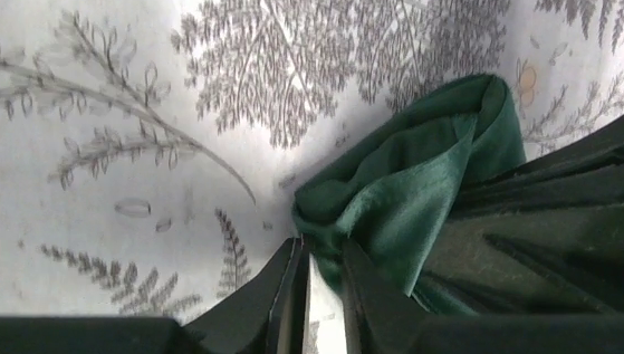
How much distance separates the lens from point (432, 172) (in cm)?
13.4

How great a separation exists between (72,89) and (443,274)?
0.377 ft

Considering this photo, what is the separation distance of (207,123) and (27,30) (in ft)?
0.143

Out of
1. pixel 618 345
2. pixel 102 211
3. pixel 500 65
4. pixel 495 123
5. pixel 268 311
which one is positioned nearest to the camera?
pixel 618 345

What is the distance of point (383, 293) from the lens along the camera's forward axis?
0.313 feet

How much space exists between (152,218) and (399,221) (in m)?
0.067

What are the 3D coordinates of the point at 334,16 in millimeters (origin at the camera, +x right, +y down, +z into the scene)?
(6, -46, 136)

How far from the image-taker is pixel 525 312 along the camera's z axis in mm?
145

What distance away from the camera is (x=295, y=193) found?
146 millimetres

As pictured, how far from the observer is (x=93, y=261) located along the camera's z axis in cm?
12.1

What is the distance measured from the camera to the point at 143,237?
0.126m

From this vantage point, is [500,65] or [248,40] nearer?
[248,40]

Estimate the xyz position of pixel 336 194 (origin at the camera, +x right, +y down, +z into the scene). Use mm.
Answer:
(7, 5, 140)

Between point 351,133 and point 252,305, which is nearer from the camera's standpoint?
point 252,305

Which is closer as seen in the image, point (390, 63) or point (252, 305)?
point (252, 305)

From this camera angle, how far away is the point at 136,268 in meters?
0.128

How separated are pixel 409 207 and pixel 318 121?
37 mm

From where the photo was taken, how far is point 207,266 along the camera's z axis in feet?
0.454

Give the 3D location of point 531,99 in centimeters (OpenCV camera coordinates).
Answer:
(9.1, -3.2, 19.4)

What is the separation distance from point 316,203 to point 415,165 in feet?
0.101

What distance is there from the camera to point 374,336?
0.073m

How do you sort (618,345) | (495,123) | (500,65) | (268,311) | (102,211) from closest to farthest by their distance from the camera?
(618,345), (268,311), (102,211), (495,123), (500,65)

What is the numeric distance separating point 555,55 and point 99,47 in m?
0.172
